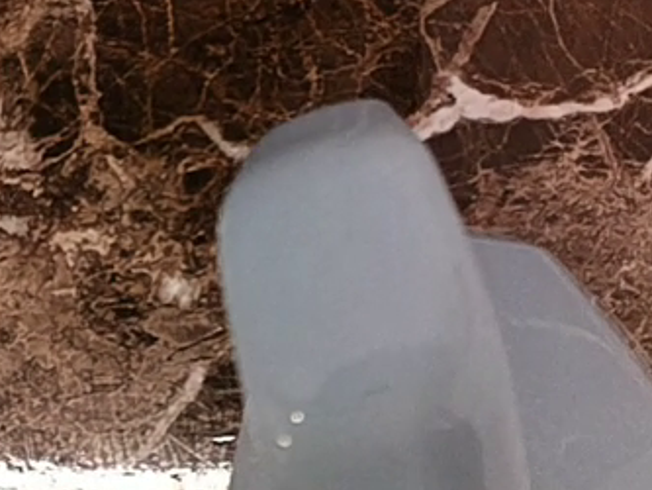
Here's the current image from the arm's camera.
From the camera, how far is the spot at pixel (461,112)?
The spot at pixel (461,112) sits about 15.1 cm away.
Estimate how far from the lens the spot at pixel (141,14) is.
14.0 cm from the camera.
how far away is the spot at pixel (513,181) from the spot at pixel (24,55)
Just about 11.9 cm.
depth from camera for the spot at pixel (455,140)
The spot at pixel (455,140) sits about 15.2 cm away.
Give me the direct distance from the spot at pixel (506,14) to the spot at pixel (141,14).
Roughly 8.4 cm in a straight line.
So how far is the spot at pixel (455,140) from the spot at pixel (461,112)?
Around 0.6 cm, point to point.
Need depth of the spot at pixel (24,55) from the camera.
Roughly 14.0 cm from the viewpoint.
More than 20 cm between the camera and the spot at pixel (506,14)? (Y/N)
N
